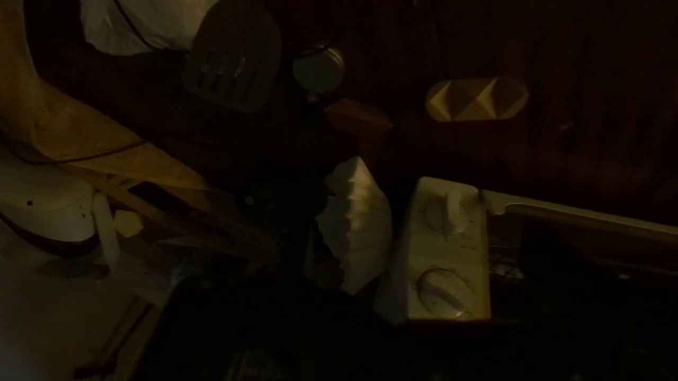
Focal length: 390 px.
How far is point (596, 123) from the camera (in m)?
0.322
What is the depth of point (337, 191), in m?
0.401
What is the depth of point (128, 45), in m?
0.315
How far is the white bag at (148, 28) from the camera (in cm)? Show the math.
True span ≈ 8.9 cm
Edges: (83, 28), (198, 28)
Span in the image = 198 − 83 = 115 px
Depth = focal length × true span / span in the image = 390 × 8.9 / 115 = 30.2 cm
